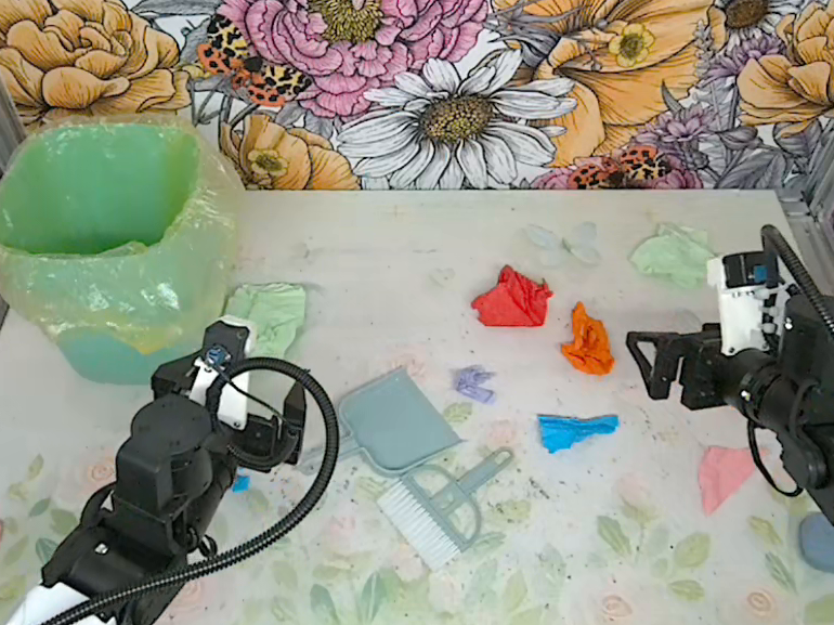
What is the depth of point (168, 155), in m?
0.946
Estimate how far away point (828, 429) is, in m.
0.619
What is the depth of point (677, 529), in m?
0.912
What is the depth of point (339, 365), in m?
1.043
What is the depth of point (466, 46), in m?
1.075
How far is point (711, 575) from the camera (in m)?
0.882
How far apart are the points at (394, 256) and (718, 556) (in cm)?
55.9
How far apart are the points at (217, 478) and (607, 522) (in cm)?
46.9
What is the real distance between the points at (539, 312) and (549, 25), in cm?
37.0
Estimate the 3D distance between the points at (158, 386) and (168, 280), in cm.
11.3
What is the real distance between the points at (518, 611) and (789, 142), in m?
0.796
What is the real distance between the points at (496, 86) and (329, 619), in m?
0.701
